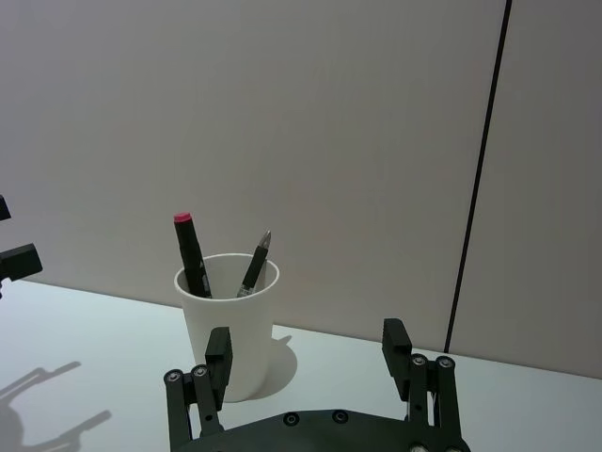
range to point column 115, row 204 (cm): 44.9
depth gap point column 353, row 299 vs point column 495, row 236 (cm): 6.6
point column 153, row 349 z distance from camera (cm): 39.7
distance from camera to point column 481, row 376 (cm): 36.4
